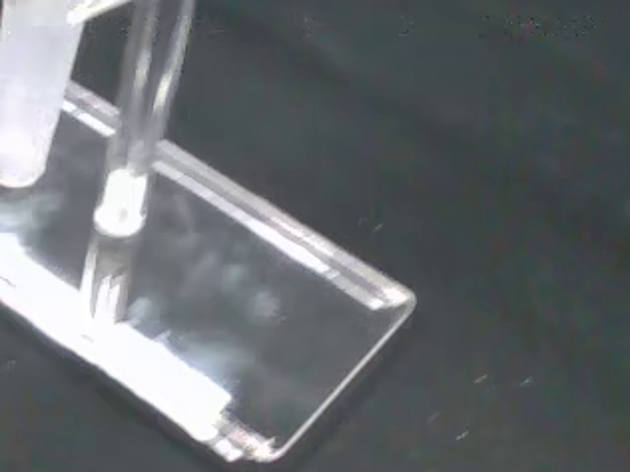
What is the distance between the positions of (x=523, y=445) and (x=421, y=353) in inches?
1.83

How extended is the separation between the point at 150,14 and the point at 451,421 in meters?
0.163

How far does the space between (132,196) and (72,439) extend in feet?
0.292

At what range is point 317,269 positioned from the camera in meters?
0.434

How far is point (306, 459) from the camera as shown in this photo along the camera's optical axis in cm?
37.6

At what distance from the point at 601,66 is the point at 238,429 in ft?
0.984

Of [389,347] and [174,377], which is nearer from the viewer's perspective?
[174,377]

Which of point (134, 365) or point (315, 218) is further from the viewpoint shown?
point (315, 218)

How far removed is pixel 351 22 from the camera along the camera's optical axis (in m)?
0.565

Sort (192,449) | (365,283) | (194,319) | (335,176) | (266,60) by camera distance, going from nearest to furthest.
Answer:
1. (192,449)
2. (194,319)
3. (365,283)
4. (335,176)
5. (266,60)

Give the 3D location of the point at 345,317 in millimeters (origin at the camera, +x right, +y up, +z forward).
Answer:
(11, -28, 421)

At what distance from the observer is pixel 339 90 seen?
1.720 ft

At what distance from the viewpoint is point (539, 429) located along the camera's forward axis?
41.1 centimetres

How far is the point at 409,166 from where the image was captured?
1.635 feet

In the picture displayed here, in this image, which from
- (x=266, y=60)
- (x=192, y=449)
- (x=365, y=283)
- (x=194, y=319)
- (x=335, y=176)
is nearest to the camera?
(x=192, y=449)

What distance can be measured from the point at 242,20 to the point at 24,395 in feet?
0.773

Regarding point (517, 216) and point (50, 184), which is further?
point (517, 216)

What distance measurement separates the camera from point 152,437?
36.7 centimetres

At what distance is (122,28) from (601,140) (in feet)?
0.694

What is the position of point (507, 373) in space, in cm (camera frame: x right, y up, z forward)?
(6.7, -4.8, 42.7)

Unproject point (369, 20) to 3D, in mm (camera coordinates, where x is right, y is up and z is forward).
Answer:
(25, 98, 571)

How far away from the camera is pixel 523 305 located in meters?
0.454

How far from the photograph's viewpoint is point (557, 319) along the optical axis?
0.453 meters
